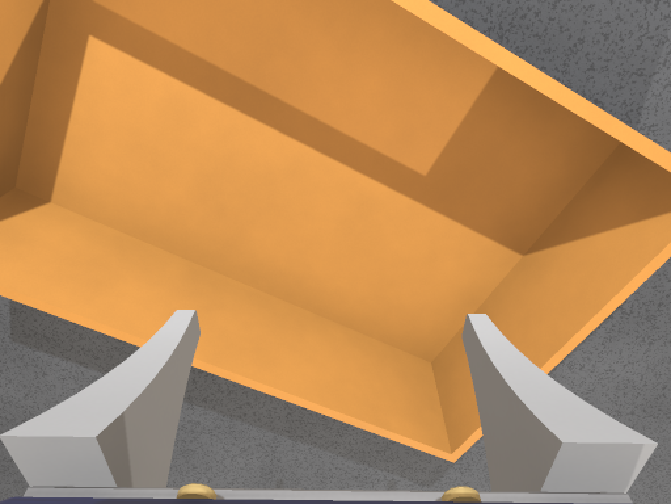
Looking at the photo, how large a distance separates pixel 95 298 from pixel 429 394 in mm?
221

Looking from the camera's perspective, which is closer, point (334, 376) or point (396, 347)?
point (334, 376)

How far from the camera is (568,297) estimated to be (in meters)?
0.256

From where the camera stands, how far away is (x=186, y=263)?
0.312m

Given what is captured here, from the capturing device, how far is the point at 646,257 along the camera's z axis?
22.0cm

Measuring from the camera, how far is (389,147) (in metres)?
0.273

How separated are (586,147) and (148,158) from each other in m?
0.256

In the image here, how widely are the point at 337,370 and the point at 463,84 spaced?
0.608 ft

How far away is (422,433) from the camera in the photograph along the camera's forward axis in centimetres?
29.3

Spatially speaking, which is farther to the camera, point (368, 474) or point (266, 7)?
point (368, 474)

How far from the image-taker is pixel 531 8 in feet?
0.781

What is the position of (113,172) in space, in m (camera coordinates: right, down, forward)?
(-0.134, -0.048, 0.284)

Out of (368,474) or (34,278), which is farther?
(368,474)

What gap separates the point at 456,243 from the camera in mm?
305

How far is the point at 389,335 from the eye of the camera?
13.60 inches

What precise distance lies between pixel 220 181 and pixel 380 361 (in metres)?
0.163

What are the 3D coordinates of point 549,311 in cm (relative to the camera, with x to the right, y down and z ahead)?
(12.1, 3.4, 26.4)
